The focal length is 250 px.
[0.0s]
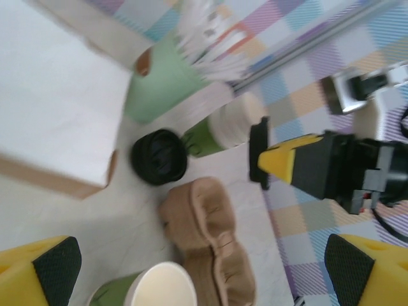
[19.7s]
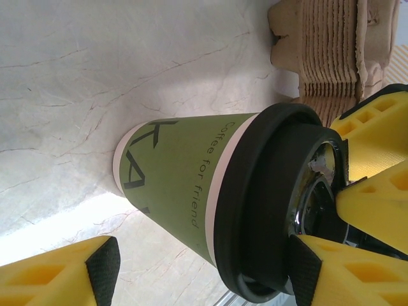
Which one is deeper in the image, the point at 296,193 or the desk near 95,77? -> the desk near 95,77
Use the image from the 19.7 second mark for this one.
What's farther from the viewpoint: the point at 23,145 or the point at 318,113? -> the point at 318,113
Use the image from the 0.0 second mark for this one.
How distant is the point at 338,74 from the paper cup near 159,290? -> roughly 27.6 cm
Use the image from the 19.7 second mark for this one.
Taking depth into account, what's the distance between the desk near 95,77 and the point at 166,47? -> roughly 5.9 cm
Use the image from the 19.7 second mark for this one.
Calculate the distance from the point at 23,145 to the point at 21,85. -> roughly 3.1 cm
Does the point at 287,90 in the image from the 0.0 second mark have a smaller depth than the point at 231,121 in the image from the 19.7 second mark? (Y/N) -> N
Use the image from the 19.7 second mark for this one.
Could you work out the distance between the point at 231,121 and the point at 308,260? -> roughly 6.2 cm
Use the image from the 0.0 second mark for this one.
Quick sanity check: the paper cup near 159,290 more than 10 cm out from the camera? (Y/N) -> Y
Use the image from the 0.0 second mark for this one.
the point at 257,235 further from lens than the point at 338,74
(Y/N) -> Y
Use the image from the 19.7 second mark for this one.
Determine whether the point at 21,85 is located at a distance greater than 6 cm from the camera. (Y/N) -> Y
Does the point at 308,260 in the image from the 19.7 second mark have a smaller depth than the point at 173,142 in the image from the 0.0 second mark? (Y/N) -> Y
